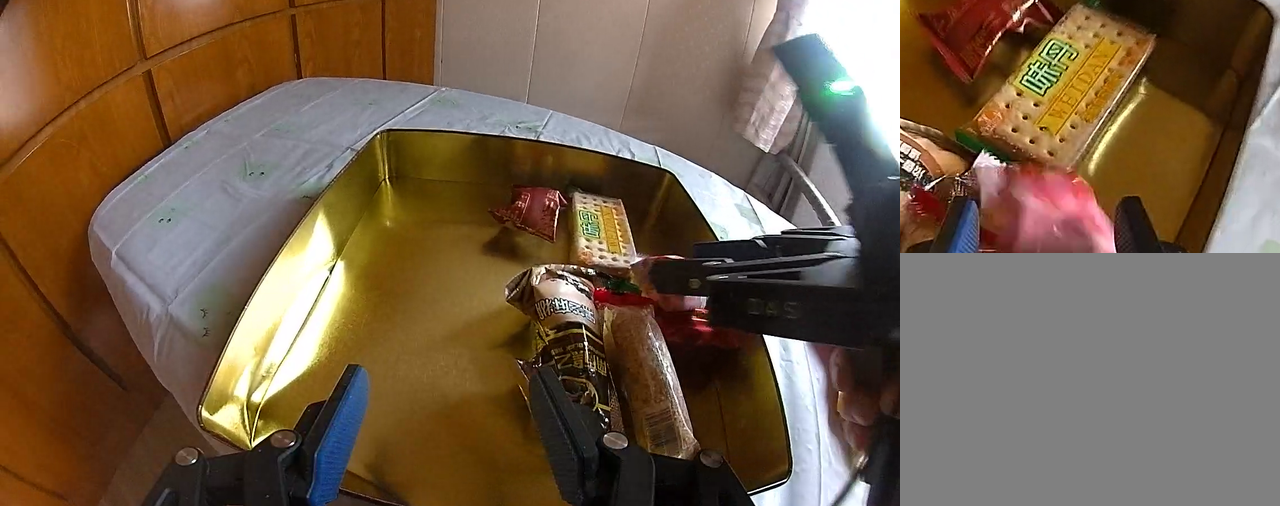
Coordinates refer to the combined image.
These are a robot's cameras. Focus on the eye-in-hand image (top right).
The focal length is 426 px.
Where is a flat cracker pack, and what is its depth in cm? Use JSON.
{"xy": [1065, 88], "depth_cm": 19.1}
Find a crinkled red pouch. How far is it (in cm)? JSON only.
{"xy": [979, 29], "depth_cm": 20.2}
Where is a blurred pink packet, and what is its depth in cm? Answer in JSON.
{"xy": [1047, 219], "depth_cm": 13.4}
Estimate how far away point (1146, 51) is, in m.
0.201
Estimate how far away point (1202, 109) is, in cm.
20.4
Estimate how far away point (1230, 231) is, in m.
0.172
